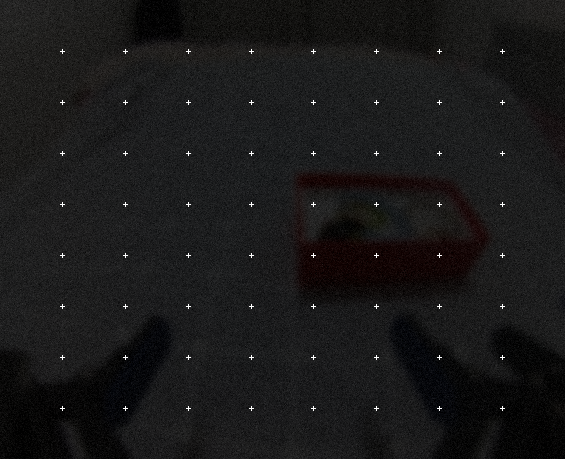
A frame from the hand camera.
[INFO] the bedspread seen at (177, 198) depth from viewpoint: 326 millimeters
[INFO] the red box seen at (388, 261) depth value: 204 millimeters
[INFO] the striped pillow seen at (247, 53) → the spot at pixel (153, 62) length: 328 millimeters
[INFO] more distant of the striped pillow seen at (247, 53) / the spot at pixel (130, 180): the striped pillow seen at (247, 53)
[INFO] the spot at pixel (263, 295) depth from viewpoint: 218 millimeters
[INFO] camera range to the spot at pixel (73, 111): 682 millimeters
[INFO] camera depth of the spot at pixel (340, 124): 532 millimeters
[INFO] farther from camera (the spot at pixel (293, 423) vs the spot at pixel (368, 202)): the spot at pixel (368, 202)
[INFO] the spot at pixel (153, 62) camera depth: 664 millimeters
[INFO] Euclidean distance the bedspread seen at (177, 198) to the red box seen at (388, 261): 267 millimeters
